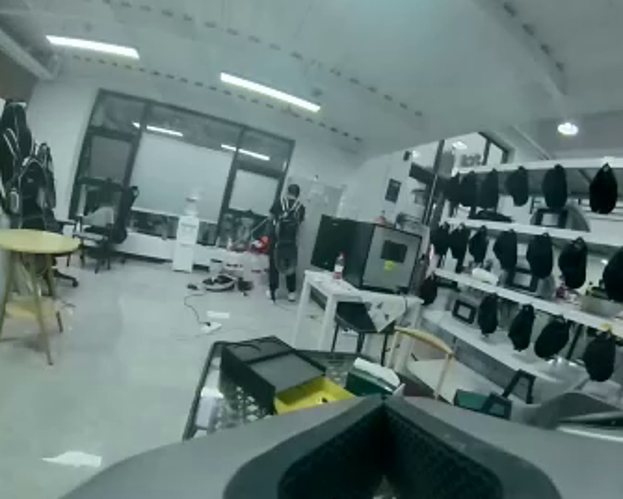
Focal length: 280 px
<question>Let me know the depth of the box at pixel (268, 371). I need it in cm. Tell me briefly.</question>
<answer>75 centimeters, roughly.</answer>
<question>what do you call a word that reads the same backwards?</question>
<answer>A palindrome</answer>
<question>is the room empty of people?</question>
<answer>No, someone is standing toward the back of the room.</answer>
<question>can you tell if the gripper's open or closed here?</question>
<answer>Not for certain, since only a dark V-shaped part shows at the bottom edge and no jaw tips are clearly visible.</answer>
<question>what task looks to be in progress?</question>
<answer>No clear task is visible; the camera just looks out over a workshop-like room with a person standing at the back.</answer>
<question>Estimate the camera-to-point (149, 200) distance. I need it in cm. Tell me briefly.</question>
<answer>It's 447 centimeters away.</answer>
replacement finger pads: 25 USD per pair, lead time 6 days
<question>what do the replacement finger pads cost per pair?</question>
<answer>25 USD</answer>
